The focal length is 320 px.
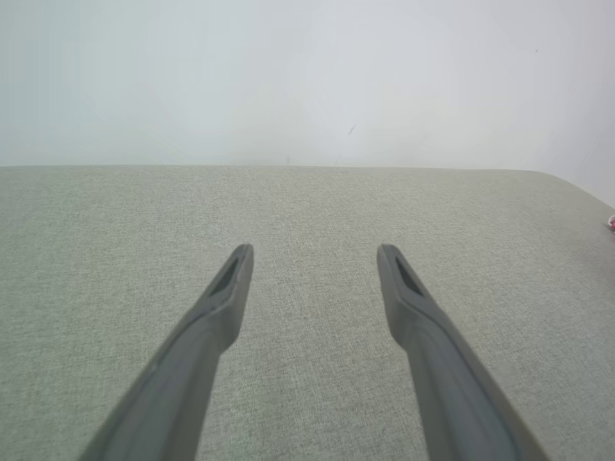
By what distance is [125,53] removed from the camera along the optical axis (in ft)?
1.372

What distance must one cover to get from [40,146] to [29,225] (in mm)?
296

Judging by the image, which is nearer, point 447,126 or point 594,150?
point 447,126

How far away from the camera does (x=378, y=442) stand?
0.168m

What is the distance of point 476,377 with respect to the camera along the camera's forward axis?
0.060 m

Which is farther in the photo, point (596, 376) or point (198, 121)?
point (198, 121)

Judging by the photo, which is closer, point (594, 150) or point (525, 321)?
point (525, 321)

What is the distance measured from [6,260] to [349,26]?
0.518 m

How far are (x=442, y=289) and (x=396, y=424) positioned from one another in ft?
0.389

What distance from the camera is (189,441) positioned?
0.063 meters

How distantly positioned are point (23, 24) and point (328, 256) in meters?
0.482

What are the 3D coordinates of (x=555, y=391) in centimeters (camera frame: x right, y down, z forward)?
(17.1, 11.1, 20.9)

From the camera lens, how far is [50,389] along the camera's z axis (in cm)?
16.0

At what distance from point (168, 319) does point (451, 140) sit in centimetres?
67.6

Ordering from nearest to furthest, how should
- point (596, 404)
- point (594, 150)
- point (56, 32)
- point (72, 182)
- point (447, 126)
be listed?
1. point (596, 404)
2. point (72, 182)
3. point (56, 32)
4. point (447, 126)
5. point (594, 150)

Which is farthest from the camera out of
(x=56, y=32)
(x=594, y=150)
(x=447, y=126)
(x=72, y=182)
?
(x=594, y=150)

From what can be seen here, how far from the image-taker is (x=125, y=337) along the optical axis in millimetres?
187

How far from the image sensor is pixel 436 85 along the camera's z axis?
58.8cm

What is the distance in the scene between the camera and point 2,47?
374 mm

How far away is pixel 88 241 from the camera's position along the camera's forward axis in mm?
243

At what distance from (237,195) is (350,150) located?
0.355m

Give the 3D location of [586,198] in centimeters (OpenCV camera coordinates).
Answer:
(48.9, -5.6, 52.6)

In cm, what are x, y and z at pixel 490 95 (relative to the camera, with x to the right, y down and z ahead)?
(38.5, -28.6, 63.7)
